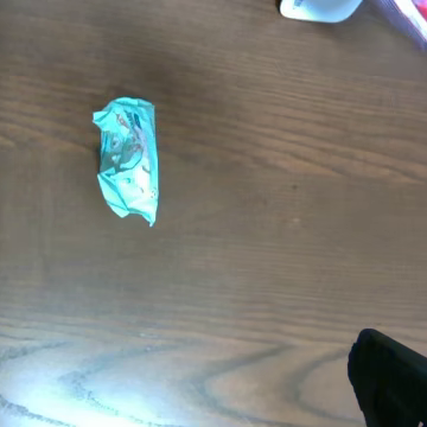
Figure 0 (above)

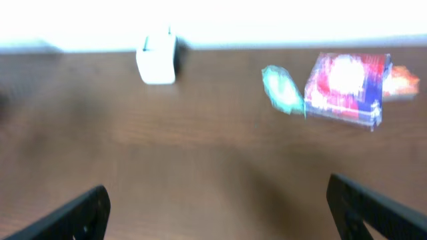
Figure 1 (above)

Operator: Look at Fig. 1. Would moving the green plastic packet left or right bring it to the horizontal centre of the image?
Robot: left
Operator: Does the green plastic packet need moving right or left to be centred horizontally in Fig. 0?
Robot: right
